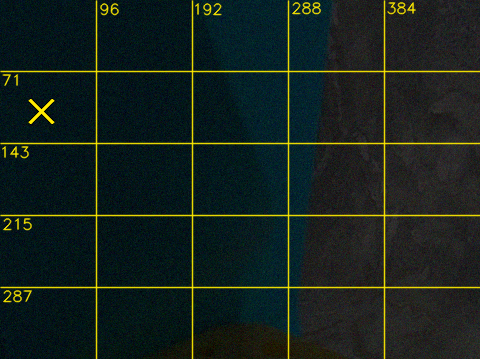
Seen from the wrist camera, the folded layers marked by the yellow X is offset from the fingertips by 0.9 inches to the left.
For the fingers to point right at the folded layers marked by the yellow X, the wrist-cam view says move up.
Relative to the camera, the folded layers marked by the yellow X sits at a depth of 2.3 inches.
